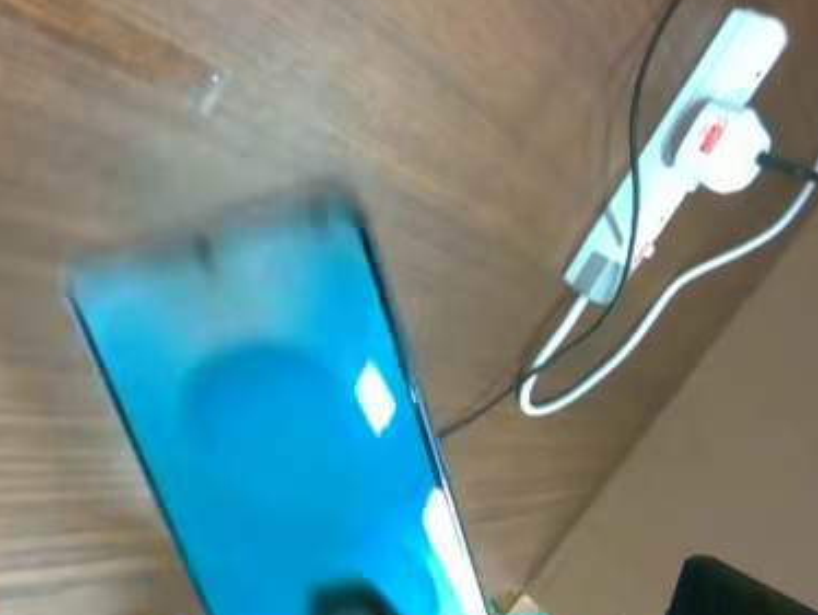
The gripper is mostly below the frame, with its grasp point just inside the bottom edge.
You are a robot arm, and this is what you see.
aligned with the phone at (324,430) within 8.4mm? Reply YES or NO. Answer: NO
